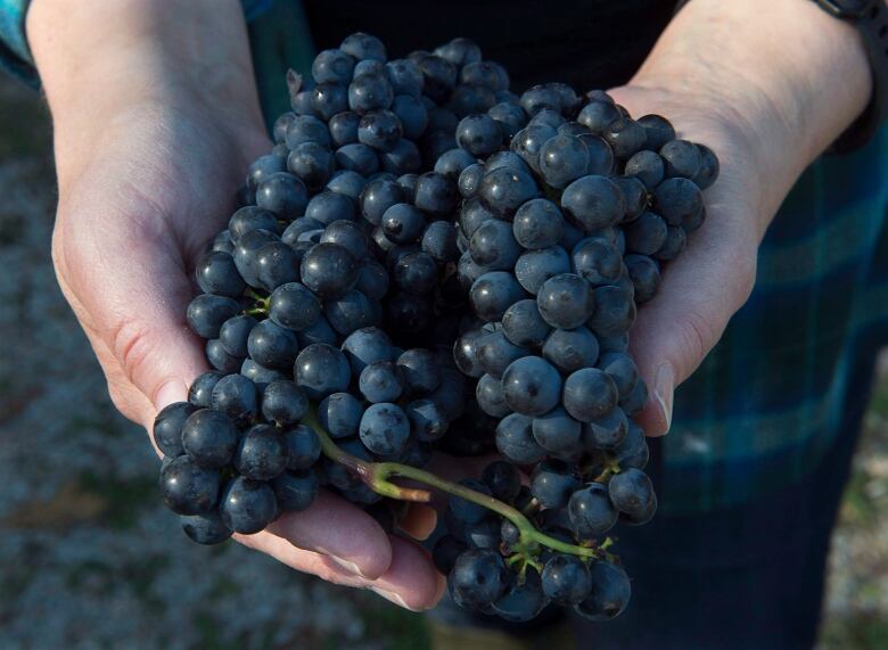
- I'm curious how long the green grape stem near x=428, y=478 is. Answer in millimetres.
= 86
- How much is the width of the bunch of grapes near x=441, y=320? Answer in millimetres.
= 124
- Determine the physical width of the grape near x=189, y=486. Answer in millimetres.
= 16
